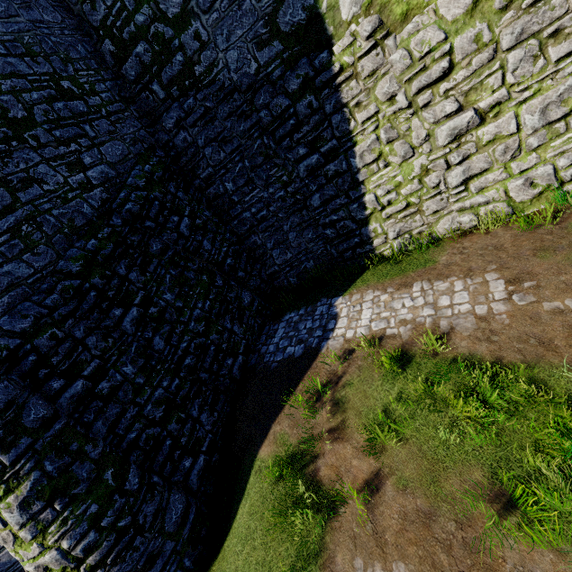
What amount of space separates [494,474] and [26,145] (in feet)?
35.0

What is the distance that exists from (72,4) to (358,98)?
8.39 metres

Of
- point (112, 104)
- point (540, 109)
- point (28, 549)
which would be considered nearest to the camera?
point (28, 549)

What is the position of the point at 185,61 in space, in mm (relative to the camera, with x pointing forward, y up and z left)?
(8133, 6336, 2853)

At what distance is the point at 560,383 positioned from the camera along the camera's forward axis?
13.7 feet

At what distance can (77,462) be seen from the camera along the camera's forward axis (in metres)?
4.79

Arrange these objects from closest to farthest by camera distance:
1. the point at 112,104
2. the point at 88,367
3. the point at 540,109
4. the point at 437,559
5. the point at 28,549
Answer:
the point at 437,559, the point at 28,549, the point at 88,367, the point at 540,109, the point at 112,104

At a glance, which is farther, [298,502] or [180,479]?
[180,479]

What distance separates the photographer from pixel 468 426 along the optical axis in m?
4.54

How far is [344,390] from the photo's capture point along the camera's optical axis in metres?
5.96

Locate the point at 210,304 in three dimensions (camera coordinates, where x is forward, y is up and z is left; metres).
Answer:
(8.22, -0.54, 2.16)

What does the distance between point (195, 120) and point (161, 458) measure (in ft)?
29.7

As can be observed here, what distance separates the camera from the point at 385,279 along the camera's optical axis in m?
7.99

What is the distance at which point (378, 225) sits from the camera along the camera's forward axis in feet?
27.7

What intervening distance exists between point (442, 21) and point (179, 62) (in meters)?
6.72

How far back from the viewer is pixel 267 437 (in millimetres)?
6127

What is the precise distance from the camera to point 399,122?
7.24m

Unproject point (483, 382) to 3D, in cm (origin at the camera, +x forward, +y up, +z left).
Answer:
(448, -150, -307)

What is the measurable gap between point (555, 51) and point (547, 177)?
2420 mm

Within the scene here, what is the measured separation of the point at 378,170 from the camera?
793 centimetres

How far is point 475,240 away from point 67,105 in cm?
1090

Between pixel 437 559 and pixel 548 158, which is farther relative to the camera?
pixel 548 158

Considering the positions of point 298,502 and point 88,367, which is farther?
point 88,367
